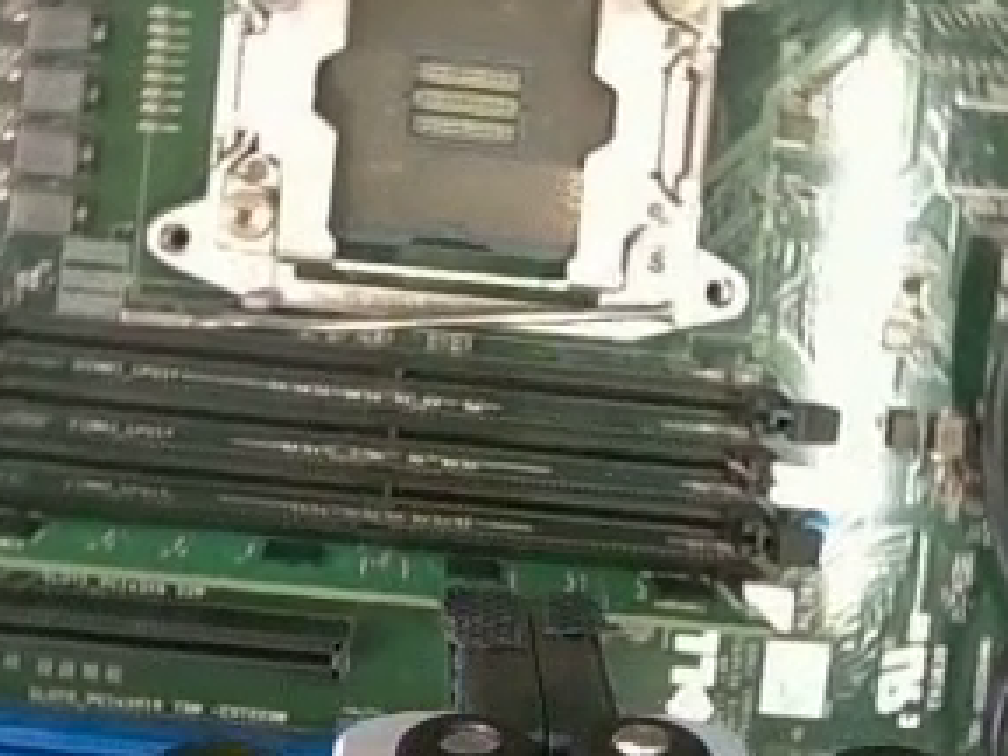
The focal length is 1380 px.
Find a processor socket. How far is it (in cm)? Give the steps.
Pixel: (467, 64)
Opposite edges: (219, 71), (707, 115)
Apparent size = sqrt((707 - 219)**2 + (115 - 71)**2) = 490 px
Real size ~ 8.4 cm
Distance = focal length * real size / apparent size = 1380 * 8.4 / 490 = 23.7 cm
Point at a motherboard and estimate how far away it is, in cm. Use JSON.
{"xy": [337, 99], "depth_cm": 23.6}
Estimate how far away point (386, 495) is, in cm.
23.7
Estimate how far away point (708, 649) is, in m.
0.24
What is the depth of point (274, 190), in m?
0.23
